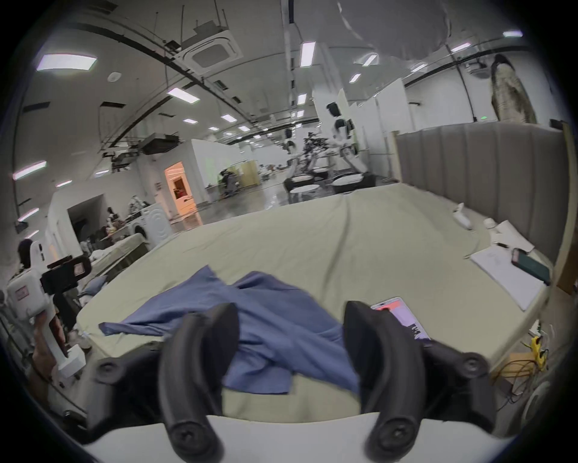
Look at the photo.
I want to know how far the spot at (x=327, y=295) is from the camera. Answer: Approximately 0.337 m
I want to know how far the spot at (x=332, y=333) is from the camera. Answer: Approximately 0.237 m
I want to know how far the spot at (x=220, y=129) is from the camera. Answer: Approximately 7.687 m
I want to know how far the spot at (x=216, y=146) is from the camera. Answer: Approximately 7.991 m
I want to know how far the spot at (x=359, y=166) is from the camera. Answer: Approximately 2.446 m
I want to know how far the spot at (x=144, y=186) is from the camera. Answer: Approximately 5.845 m
